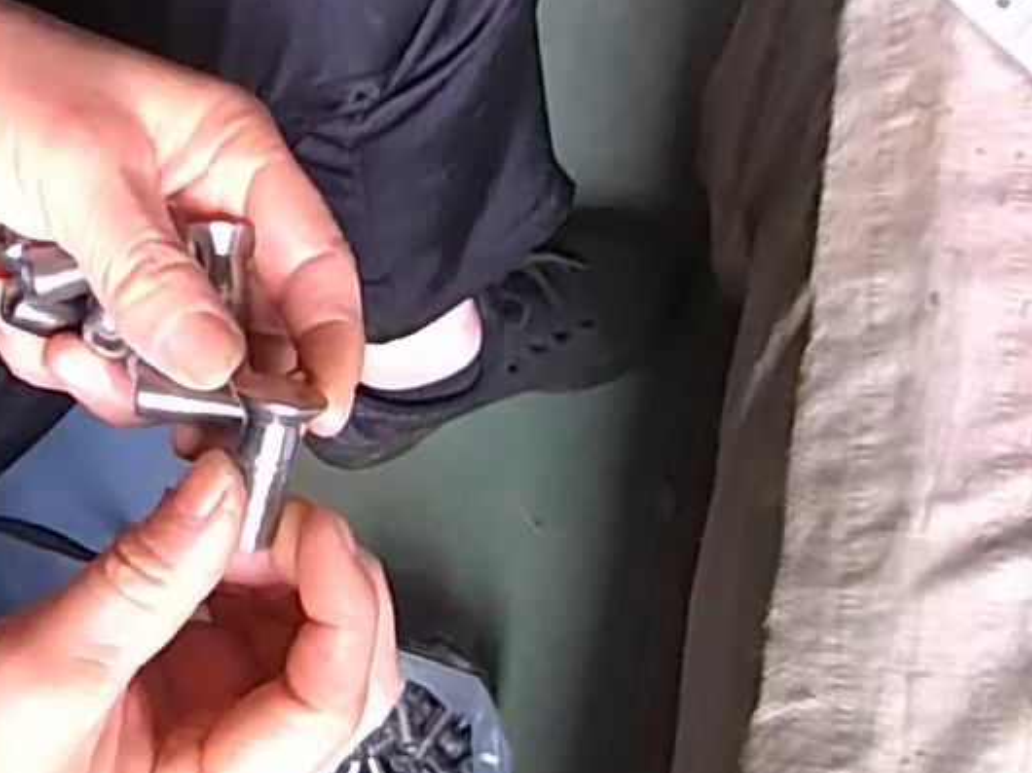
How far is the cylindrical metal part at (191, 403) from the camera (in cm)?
23.8
